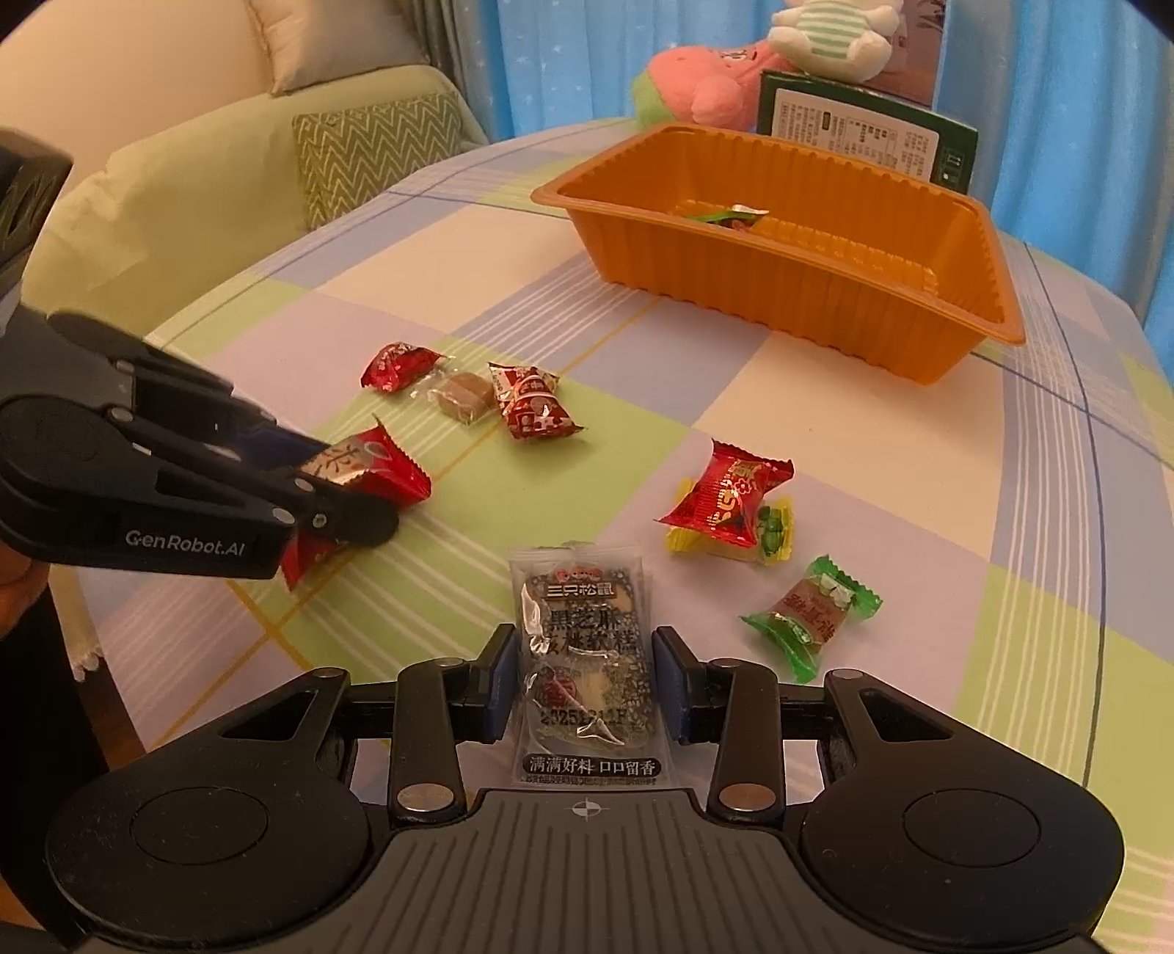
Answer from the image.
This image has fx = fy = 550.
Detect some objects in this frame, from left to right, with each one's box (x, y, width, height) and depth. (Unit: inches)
1. green patterned cushion: [293, 94, 171, 135], 37.3 in
2. clear wrapped brown candy: [428, 371, 68, 54], 9.4 in
3. orange plastic basket: [532, 124, 492, 260], 12.9 in
4. pink plush toy: [632, 41, 160, 90], 17.3 in
5. yellow wrapped candy: [666, 478, 128, 88], 7.5 in
6. green wrapped candy: [688, 204, 81, 26], 12.8 in
7. green wrapped candy: [741, 556, 142, 127], 6.5 in
8. dark green box: [757, 71, 221, 123], 13.5 in

